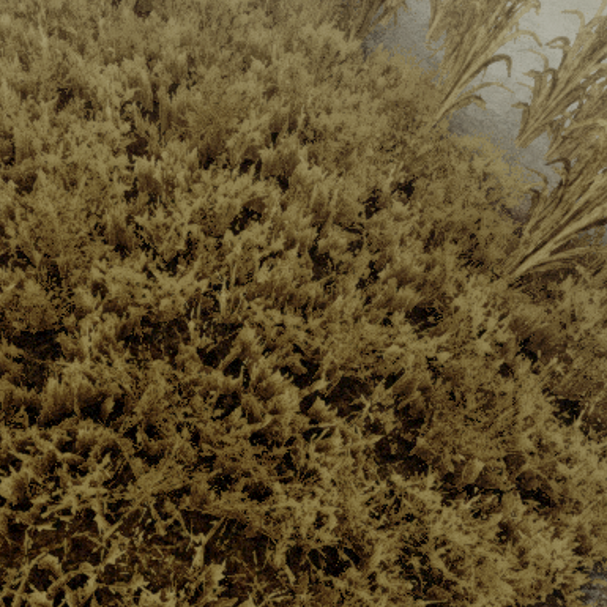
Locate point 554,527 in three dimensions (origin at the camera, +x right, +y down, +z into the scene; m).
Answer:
(1.55, 1.42, 3.30)

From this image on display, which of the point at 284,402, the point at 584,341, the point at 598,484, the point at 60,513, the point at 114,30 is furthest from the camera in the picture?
the point at 114,30

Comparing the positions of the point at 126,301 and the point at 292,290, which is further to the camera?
the point at 292,290

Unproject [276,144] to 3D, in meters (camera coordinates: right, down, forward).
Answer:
(-0.30, -1.55, 5.17)

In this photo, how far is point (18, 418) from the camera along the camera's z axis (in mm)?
2790

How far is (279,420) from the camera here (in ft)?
11.3

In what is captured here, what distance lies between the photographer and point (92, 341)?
3139 mm

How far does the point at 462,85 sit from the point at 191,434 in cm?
505

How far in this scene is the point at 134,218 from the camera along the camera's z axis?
409 cm

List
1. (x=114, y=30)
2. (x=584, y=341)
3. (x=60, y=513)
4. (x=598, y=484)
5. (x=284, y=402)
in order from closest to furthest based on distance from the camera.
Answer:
(x=60, y=513), (x=284, y=402), (x=598, y=484), (x=584, y=341), (x=114, y=30)

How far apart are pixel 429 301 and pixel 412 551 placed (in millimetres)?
2161

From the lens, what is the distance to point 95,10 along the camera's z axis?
5.08m

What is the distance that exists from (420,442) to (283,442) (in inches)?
41.0

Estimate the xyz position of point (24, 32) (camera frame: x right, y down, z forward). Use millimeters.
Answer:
(-2605, -2497, 4607)

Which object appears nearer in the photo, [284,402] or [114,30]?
[284,402]

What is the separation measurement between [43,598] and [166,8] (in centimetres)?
604

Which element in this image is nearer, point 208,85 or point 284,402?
point 284,402

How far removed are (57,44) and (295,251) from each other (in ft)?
9.98

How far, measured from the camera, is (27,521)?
2.64 metres

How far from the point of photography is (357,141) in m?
5.04

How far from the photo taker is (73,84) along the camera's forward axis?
4.72 metres

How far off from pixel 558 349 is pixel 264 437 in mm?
2806

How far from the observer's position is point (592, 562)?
137 inches
